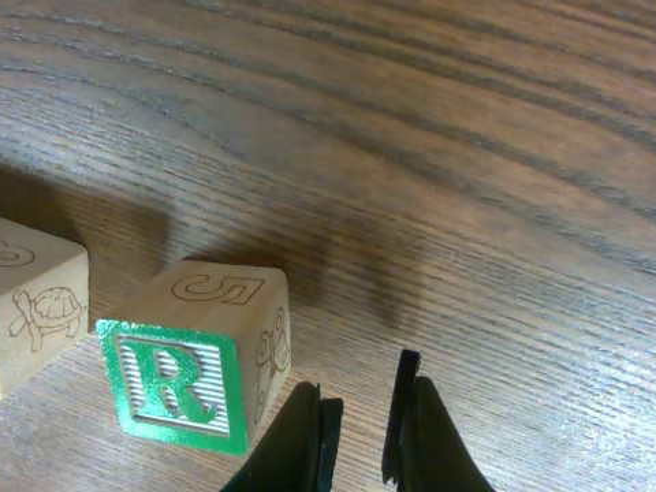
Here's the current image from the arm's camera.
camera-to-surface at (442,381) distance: 0.110 m.
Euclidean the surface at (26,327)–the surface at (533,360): 0.119 m.
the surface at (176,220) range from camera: 0.110 m.
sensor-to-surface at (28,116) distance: 0.108 m.
